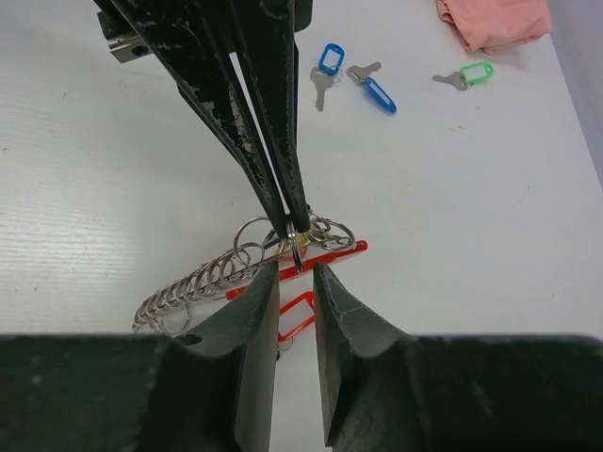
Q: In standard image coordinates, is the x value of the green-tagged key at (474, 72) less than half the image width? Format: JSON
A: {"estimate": "no"}
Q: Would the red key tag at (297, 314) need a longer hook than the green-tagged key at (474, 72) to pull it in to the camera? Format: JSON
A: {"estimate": "no"}
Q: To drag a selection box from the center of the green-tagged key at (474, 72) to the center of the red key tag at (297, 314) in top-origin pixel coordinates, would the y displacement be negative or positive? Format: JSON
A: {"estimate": "positive"}
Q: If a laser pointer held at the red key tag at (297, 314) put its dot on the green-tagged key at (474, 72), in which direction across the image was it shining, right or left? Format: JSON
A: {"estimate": "right"}
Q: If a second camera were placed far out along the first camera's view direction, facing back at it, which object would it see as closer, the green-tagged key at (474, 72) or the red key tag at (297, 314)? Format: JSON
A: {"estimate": "the green-tagged key"}
